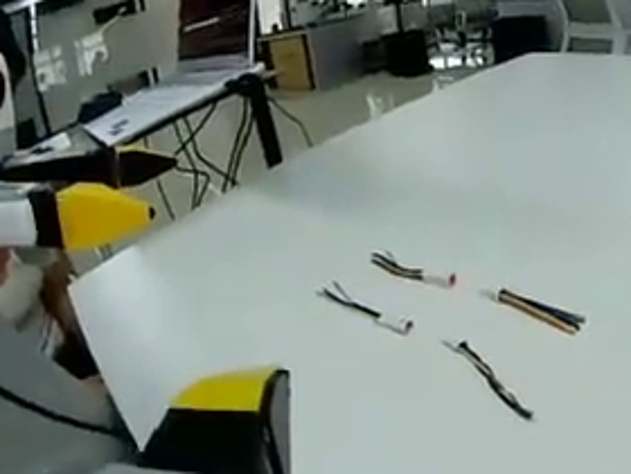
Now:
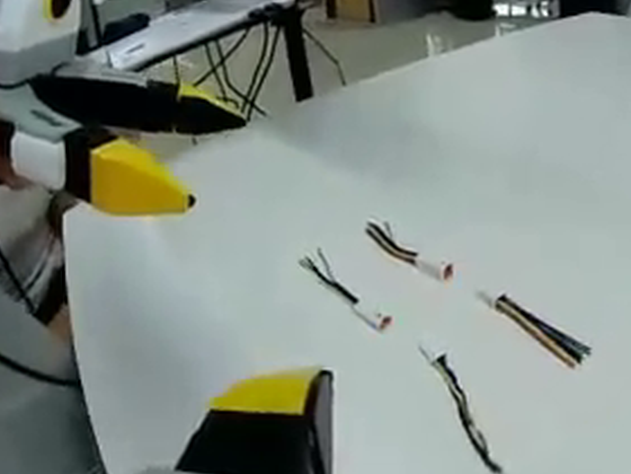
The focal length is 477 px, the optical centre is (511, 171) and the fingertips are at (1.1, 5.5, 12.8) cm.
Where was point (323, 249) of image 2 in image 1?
[337, 280]
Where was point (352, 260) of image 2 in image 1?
[366, 285]
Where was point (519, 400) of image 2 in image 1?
[534, 364]
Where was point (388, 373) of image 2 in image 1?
[420, 363]
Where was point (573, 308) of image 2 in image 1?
[563, 291]
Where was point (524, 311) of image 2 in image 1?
[524, 299]
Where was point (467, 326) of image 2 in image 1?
[478, 317]
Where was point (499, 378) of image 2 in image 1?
[514, 351]
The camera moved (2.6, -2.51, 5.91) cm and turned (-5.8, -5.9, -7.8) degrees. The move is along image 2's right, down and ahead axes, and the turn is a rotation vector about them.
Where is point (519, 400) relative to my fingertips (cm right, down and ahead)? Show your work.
Match in image 1: (534, 364)
Lens distortion: too large to triangulate
Depth by eye ≈ 22.8 cm
Right of the camera ≈ 0.4 cm
Down from the camera ≈ 11.9 cm
From the fingertips = (right, down, depth) - fingertips = (0.4, 11.9, 22.8) - (1.1, 5.5, 12.8) = (-0.7, 6.4, 10.0) cm
If I closed now, would that point be between the fingertips? no
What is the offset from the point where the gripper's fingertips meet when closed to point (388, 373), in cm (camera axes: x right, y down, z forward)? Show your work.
Match in image 1: (420, 363)
Lens distortion: large, but it has little effect on this depth
Without the rotation = (420, 363) rotated by (5.8, 5.9, 7.8) degrees = (451, 296)
Shift in y = 296 - 373 = -77 px
Pixels from centre = 296 - 171 = 125 px
Depth = (focal length · move down - pixels from centre · move ahead) / shift = (477 · (-2.51) - 125 · 5.91) / (-77) = (-1197.27 - 738.75) / (-77) = -1936.02 / (-77) = 25.1 cm
Right of the camera ≈ -7.1 cm
Down from the camera ≈ 11.7 cm
From the fingertips = (right, down, depth) - fingertips = (-7.1, 11.7, 25.1) - (1.1, 5.5, 12.8) = (-8.2, 6.2, 12.3) cm
If I closed now, would that point be between the fingertips? no
